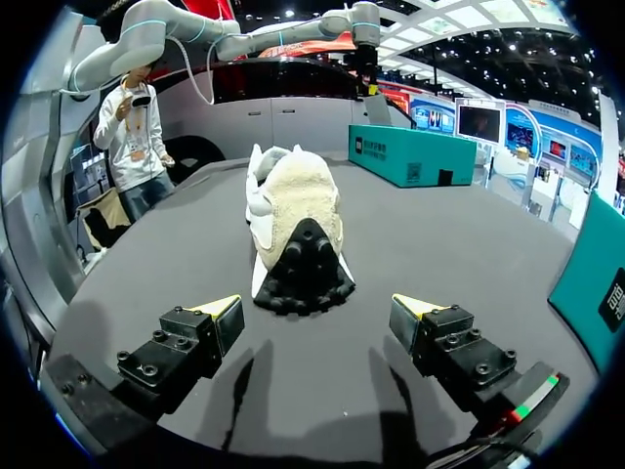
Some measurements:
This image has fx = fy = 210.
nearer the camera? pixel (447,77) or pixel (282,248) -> pixel (282,248)
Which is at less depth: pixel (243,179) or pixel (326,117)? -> pixel (243,179)
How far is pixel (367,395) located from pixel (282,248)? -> roughly 116 millimetres
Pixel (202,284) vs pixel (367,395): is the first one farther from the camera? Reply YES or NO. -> YES
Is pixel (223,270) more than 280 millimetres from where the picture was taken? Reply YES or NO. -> NO
